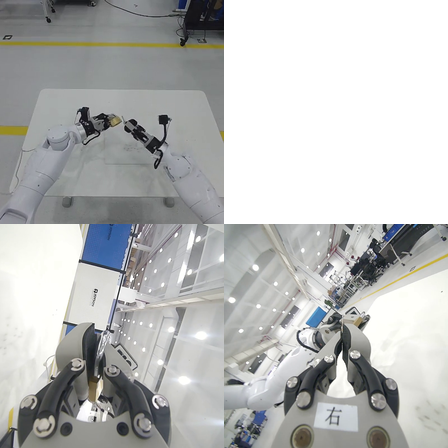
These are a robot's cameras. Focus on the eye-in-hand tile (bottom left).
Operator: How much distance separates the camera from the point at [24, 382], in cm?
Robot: 36.3 cm
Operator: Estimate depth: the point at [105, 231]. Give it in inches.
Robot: 106.2 in
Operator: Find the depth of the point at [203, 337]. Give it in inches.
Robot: 276.4 in
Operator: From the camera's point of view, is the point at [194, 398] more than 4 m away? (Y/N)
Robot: Y
